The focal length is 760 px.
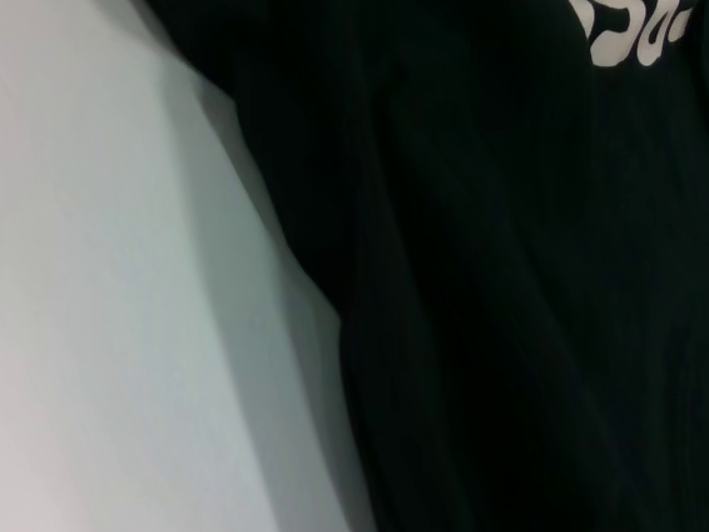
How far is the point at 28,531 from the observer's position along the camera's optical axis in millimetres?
134

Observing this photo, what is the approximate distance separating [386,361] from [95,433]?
0.219ft

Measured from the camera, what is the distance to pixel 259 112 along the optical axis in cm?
18.3

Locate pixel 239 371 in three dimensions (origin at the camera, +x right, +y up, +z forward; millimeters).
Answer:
(-25, -23, 168)

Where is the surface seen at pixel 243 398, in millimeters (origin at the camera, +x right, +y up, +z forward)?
(-24, -29, 167)

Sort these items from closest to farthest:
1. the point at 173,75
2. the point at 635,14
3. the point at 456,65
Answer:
1. the point at 173,75
2. the point at 456,65
3. the point at 635,14

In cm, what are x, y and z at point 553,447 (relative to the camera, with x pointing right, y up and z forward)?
(4.7, -4.3, 18.4)

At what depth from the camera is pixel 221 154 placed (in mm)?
180

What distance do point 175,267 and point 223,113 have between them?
0.042 metres

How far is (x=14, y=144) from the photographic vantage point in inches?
5.91

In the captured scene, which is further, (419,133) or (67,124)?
(419,133)

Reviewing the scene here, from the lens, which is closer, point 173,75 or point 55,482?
point 55,482

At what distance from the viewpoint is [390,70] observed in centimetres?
21.0

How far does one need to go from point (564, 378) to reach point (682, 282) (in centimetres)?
12.8

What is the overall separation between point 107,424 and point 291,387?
0.144ft

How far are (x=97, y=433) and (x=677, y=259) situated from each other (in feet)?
0.750

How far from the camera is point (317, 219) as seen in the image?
0.607 feet

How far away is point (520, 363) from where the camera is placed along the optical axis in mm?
186

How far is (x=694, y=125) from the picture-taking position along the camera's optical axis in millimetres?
337

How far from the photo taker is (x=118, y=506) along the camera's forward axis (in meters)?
0.145

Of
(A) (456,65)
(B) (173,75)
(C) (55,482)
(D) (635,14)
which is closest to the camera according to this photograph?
(C) (55,482)

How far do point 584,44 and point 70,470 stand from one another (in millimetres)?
193
